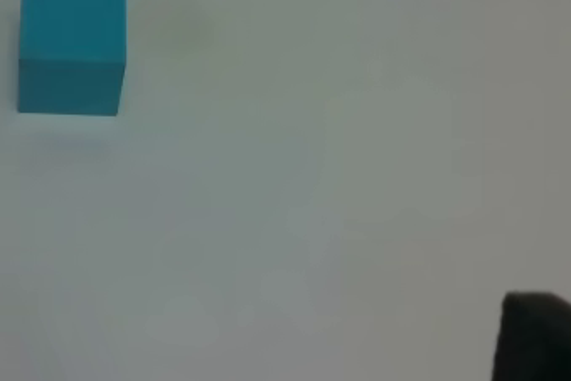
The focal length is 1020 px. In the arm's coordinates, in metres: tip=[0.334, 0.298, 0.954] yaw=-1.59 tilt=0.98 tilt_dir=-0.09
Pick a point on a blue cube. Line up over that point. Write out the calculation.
Blue cube: at (73, 44)
Going straight down, the gripper lands: below the picture
Gap right in the picture ≈ -0.006 m
Gap up in the picture ≈ 0.165 m
Picture right, in the arm's axes = (cos(yaw), sin(yaw)) = (cos(-1.59), sin(-1.59)) = (-0.019, -1.000)
Picture up, in the arm's axes = (-sin(yaw), cos(yaw)) = (1.000, -0.019)
Move = gap right · picture right + gap up · picture up = -0.006 · (-0.019, -1.000) + 0.165 · (1.000, -0.019) = (0.165, 0.003) m
Goal = tip + move = (0.334, 0.298) + (0.165, 0.003) = (0.499, 0.301) m
Length of the move = √(0.165² + 0.003²) = 0.165 m
Lined up before moving (within 0.02 m)? 0.165 ≥ 0.02, so no
